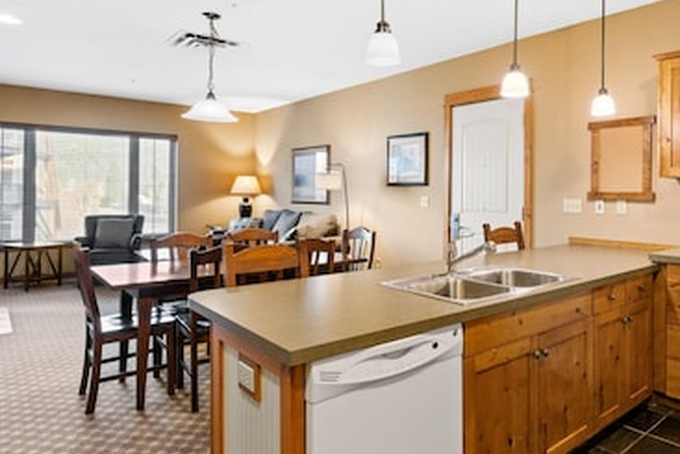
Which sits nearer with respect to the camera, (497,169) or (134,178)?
(497,169)

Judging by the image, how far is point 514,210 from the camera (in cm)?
417

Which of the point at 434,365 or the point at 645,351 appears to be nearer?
the point at 434,365

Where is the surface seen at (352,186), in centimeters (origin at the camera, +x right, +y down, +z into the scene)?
(21, -52, 641)

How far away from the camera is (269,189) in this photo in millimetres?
8574

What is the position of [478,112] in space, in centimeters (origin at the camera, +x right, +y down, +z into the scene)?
(129, -105, 447)

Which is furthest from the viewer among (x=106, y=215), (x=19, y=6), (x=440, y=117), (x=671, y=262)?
(x=106, y=215)

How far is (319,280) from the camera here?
2397 mm

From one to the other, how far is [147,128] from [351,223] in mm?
3646

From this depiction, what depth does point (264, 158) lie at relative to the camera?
8.68 m

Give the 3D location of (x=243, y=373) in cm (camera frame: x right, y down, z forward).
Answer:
(-28, 45, 166)

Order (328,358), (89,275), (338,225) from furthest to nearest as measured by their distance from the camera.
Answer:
(338,225)
(89,275)
(328,358)

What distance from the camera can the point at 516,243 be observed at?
12.5ft

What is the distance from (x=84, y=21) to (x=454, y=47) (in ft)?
9.98

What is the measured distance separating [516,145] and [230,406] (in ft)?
10.6

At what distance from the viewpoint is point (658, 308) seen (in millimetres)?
2639

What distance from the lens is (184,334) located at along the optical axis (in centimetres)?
344

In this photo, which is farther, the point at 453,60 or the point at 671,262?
the point at 453,60

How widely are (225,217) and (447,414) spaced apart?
7542 mm

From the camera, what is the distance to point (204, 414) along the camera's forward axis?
319 cm

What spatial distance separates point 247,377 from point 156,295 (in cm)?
191

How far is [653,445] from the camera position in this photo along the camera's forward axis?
2.34 metres

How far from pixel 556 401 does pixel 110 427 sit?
2.39 meters
